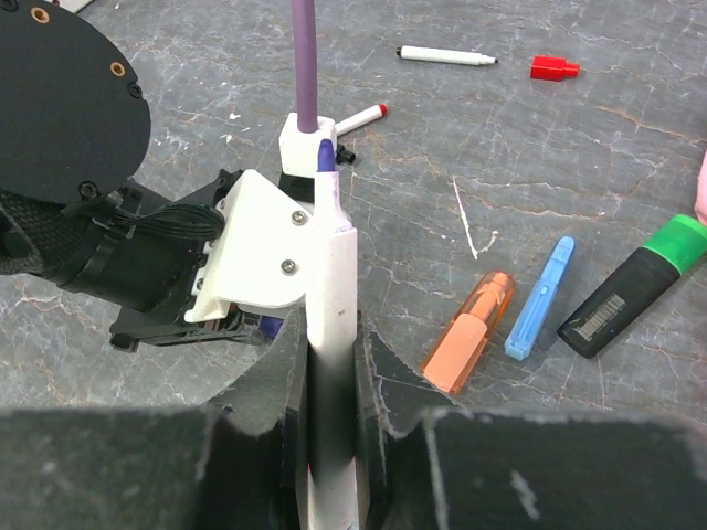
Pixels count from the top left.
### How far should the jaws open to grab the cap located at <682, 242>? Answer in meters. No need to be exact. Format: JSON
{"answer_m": 0.03}

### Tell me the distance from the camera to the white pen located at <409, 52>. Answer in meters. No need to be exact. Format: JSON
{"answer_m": 0.40}

